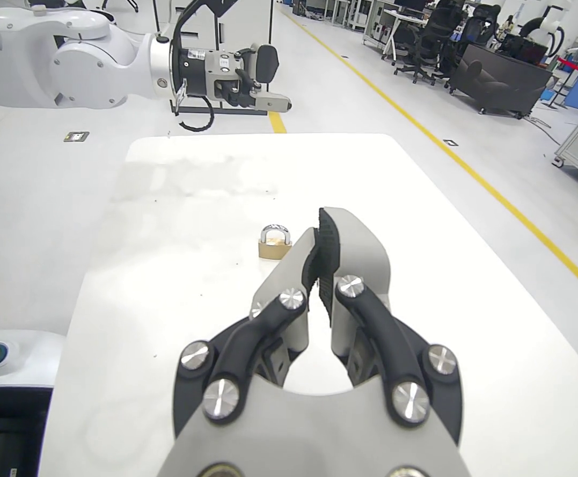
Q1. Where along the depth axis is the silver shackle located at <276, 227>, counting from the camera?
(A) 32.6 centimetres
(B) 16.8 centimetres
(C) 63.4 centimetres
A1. A

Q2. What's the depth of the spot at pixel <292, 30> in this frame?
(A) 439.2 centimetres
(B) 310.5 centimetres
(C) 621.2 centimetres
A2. A

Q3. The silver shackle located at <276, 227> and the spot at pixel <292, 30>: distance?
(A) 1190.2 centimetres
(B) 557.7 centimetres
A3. B

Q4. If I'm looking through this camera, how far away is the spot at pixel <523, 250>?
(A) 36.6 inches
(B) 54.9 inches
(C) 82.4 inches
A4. B

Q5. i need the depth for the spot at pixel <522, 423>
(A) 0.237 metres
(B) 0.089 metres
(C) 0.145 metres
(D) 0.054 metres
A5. A

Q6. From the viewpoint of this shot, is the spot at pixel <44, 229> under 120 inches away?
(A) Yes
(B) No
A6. A

